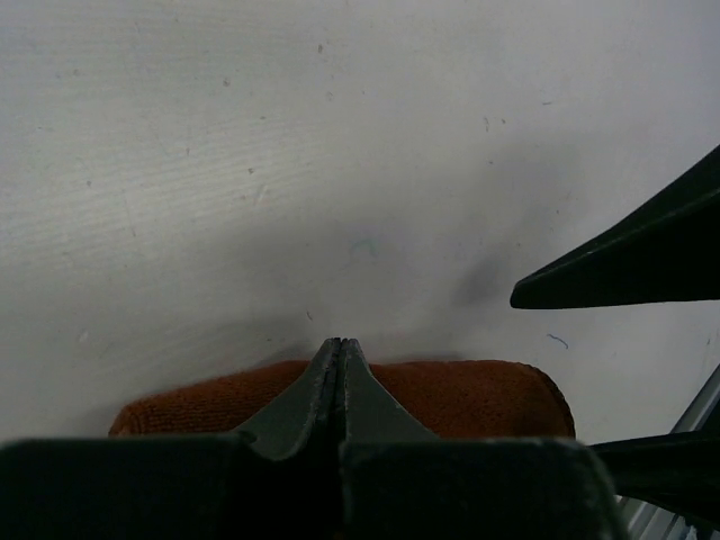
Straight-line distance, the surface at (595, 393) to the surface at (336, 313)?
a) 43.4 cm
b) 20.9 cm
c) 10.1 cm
b
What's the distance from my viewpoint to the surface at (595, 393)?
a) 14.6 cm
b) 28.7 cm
b
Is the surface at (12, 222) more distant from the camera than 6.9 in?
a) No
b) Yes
a
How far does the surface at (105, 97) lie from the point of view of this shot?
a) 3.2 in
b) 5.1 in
b
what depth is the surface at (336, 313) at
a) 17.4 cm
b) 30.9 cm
a
